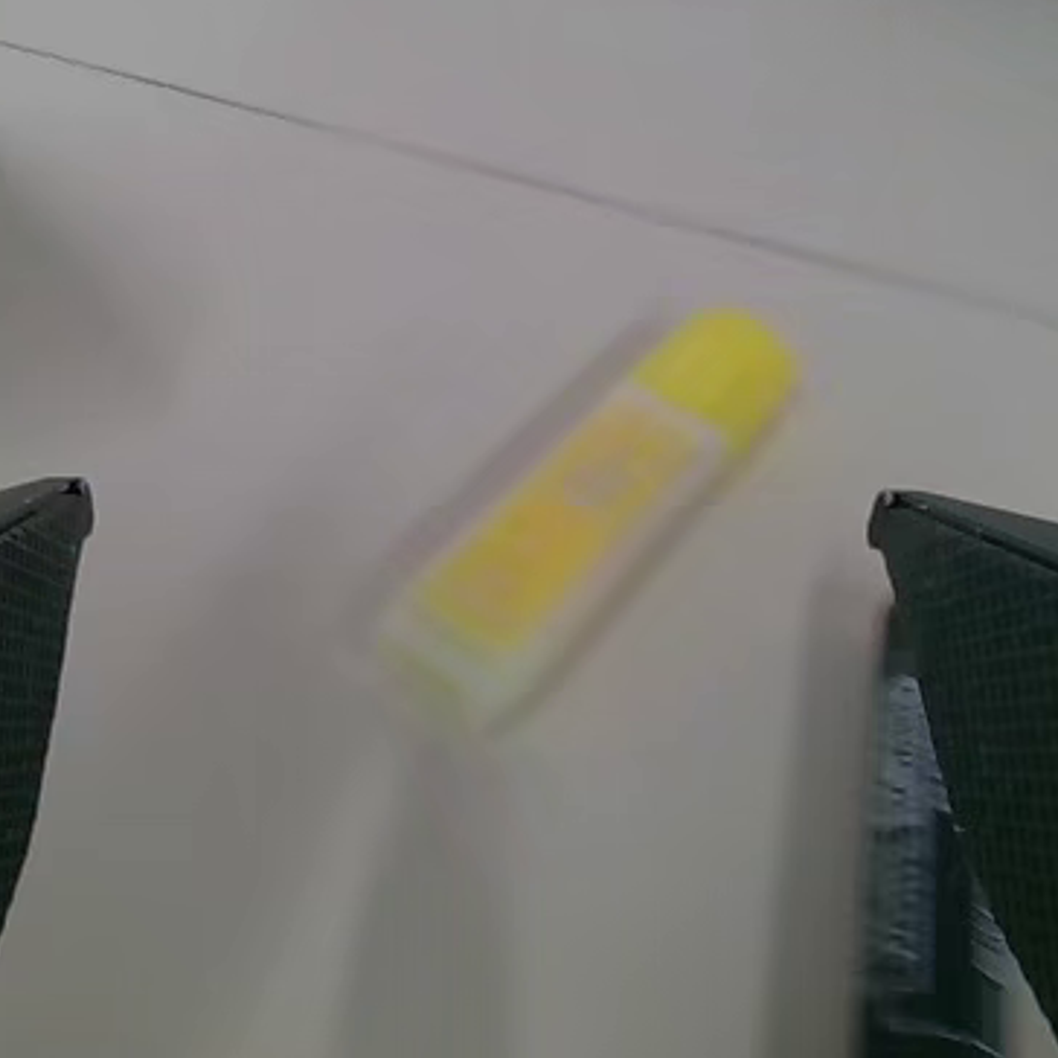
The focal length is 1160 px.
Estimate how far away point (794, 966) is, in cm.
14.4
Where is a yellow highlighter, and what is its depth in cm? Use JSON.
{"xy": [498, 606], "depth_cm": 17.9}
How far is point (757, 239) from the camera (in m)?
0.27
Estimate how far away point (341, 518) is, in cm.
19.1
